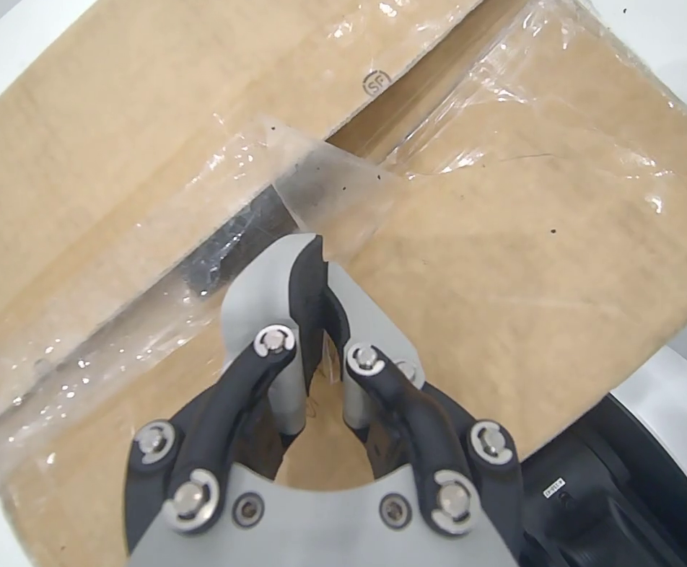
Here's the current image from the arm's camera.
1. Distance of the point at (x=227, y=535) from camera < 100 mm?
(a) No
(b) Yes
b
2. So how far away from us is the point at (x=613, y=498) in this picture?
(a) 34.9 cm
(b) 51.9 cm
b
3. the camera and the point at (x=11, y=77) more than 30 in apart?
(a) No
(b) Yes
a
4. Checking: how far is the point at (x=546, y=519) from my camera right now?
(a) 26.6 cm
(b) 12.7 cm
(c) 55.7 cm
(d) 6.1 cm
c
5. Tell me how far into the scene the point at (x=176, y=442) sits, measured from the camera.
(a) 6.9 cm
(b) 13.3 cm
a
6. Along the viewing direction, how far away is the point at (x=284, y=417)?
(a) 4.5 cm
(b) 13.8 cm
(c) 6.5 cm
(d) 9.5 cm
d
